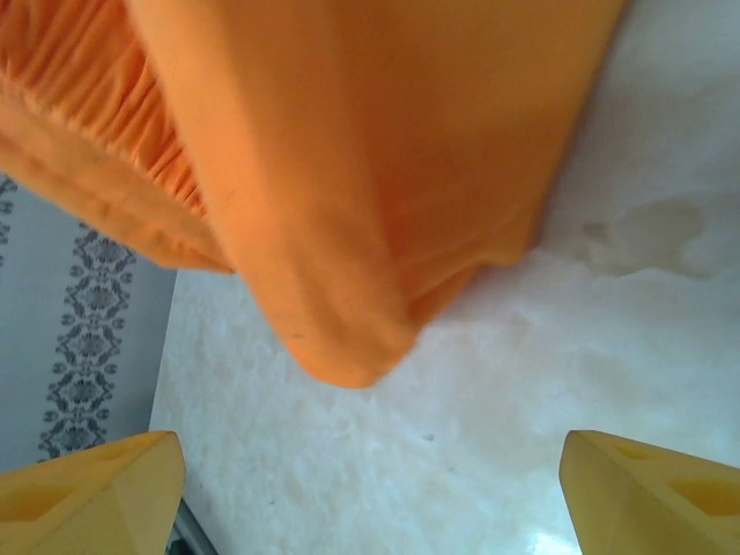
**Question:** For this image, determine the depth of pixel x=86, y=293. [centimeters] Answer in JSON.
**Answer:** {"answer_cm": 55.5}

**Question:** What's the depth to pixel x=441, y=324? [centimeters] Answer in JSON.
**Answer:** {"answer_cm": 22.5}

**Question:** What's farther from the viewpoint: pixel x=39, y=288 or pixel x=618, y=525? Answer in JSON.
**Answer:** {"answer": "pixel x=39, y=288"}

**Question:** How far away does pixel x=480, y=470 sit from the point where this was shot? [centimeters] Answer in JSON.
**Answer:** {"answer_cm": 19.6}

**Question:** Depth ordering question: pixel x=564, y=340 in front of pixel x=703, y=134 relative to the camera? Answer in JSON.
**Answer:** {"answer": false}

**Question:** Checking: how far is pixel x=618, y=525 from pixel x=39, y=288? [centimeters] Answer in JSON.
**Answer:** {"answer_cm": 62.0}

